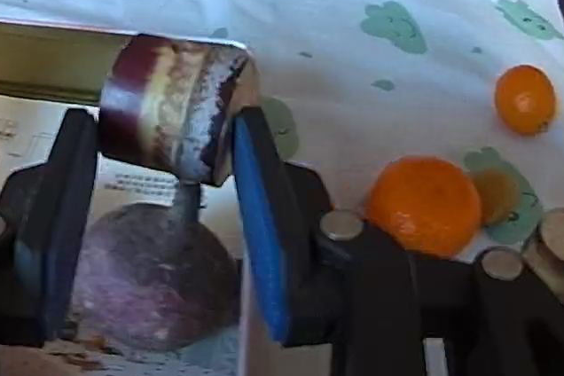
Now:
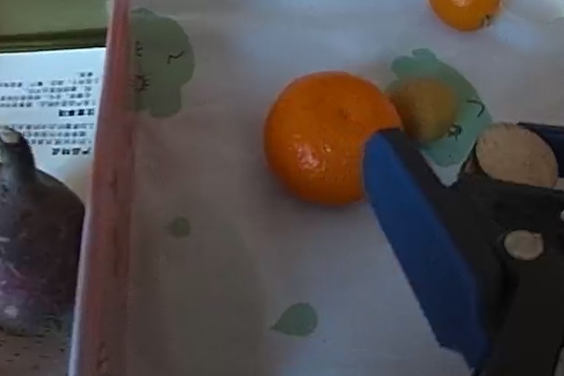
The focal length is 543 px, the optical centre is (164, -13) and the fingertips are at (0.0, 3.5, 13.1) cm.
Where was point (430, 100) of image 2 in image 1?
[495, 190]
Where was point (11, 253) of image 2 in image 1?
[174, 280]
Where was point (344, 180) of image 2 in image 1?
[438, 245]
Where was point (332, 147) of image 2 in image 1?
[428, 217]
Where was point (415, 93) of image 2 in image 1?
[484, 183]
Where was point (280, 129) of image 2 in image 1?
[384, 199]
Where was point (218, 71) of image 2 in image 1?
[318, 149]
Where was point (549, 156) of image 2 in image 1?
out of view
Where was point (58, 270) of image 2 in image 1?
[209, 299]
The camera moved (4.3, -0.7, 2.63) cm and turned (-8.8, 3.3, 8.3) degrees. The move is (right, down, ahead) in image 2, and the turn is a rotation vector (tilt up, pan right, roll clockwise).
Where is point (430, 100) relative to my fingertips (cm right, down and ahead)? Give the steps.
Same point in image 1: (495, 190)
Lens distortion: too large to triangulate
Estimated depth ≈ 17.7 cm
Right of the camera ≈ 9.7 cm
Down from the camera ≈ 4.1 cm
Offset = (right, down, depth) − fingertips = (9.7, 4.1, 17.7) − (0.0, 3.5, 13.1) = (9.7, 0.6, 4.6) cm
Between the fingers? no
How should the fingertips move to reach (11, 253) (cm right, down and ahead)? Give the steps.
Same point in image 1: (174, 280)
Lens distortion: too large to triangulate
Estimated depth ≈ 12.0 cm
Right of the camera ≈ -3.8 cm
Down from the camera ≈ 6.6 cm
Offset = (right, down, depth) − fingertips = (-3.8, 6.6, 12.0) − (0.0, 3.5, 13.1) = (-3.8, 3.1, -1.1) cm
Between the fingers? no
